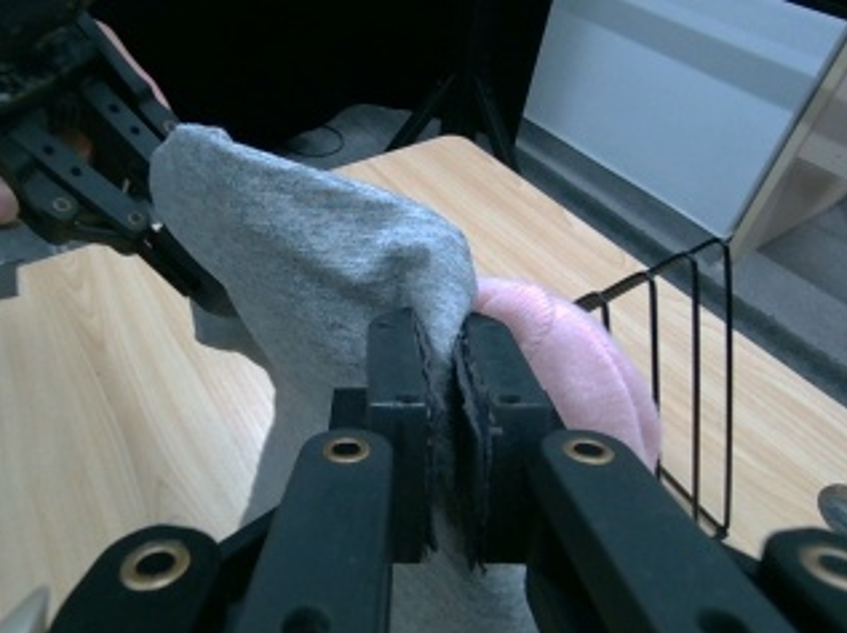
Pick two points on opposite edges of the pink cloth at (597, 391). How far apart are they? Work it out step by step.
Actual span ~ 10.3 cm
Endpoints: (510, 281), (654, 464)
Span in the image = sqrt((654 - 510)**2 + (464 - 281)**2) = 233 px
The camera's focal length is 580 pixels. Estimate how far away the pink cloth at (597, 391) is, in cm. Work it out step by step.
Distance from the camera = focal length * actual span / span in the image = 580 * 10.3 / 233 = 25.6 cm
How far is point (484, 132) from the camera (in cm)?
164.5
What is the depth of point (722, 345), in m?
0.49
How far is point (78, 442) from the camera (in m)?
0.41
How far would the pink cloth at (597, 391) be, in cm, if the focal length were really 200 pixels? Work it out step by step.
Distance from the camera = focal length * actual span / span in the image = 200 * 10.3 / 233 = 8.8 cm
